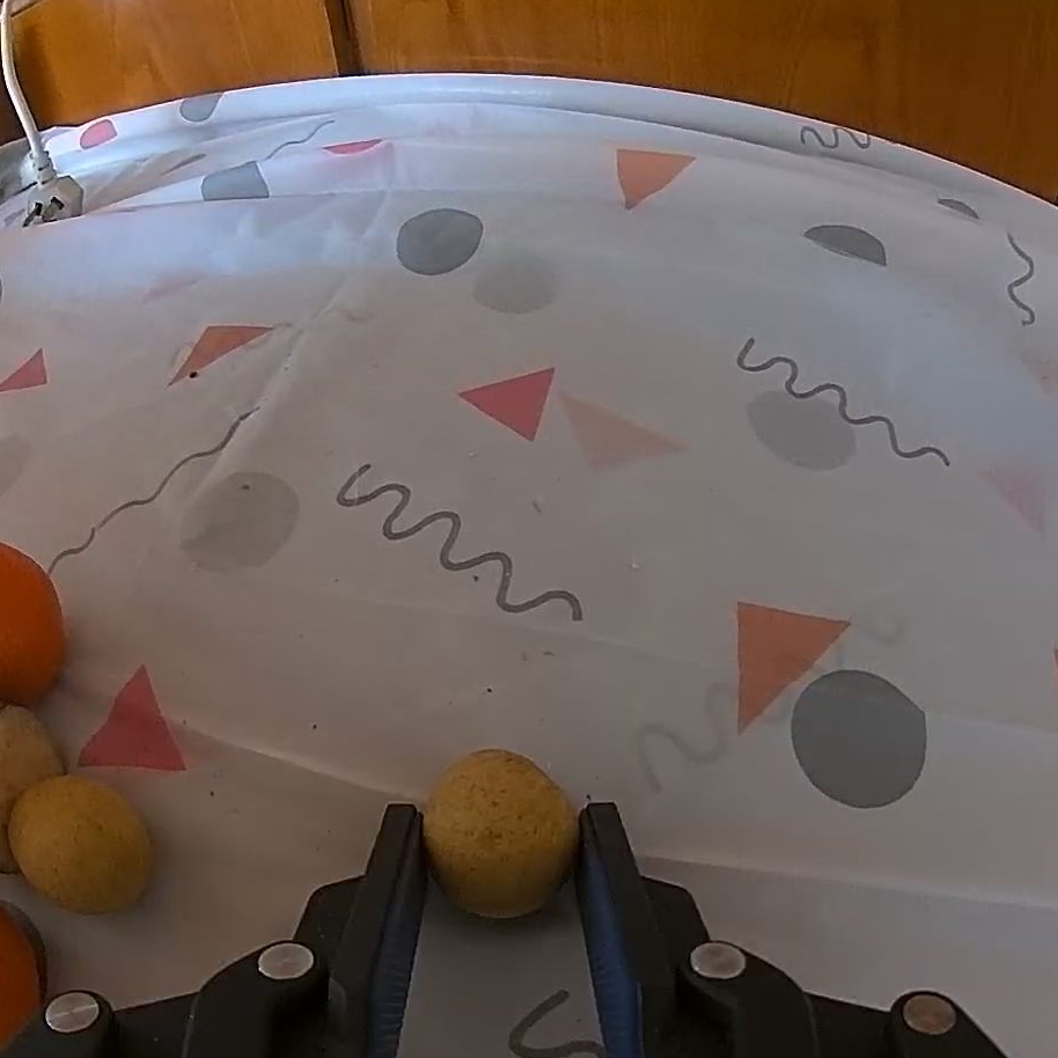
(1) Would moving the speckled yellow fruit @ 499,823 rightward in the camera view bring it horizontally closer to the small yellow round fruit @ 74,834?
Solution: no
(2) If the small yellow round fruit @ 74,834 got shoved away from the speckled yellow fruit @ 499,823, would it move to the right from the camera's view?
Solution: no
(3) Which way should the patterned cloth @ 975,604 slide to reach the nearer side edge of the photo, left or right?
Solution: right
